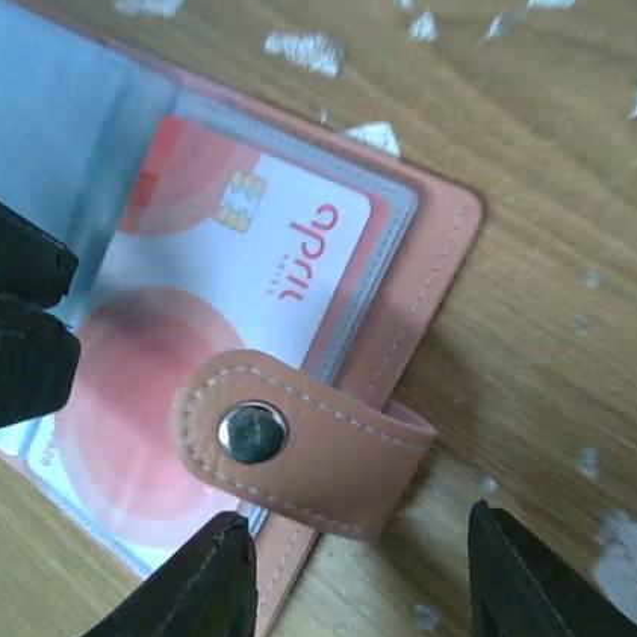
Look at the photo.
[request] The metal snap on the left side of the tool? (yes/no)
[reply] Yes.
